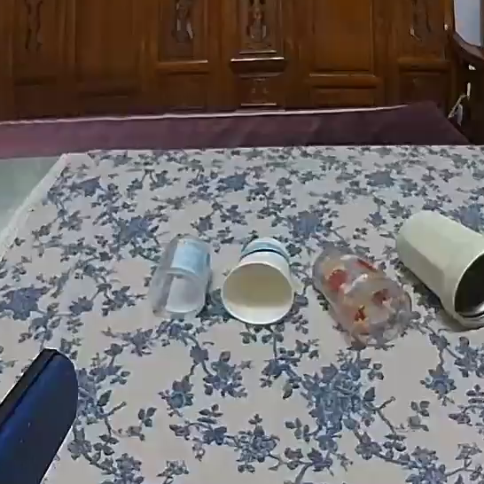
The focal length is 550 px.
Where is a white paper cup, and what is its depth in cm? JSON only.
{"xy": [260, 282], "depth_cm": 52.6}
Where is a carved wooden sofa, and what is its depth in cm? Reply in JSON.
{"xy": [155, 29], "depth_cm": 153.3}
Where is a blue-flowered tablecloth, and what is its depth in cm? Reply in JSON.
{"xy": [299, 446], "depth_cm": 39.5}
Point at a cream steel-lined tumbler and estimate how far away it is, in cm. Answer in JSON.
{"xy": [463, 266], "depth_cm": 49.5}
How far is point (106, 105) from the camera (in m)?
1.567
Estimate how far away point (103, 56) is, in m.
1.541
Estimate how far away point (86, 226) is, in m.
0.715
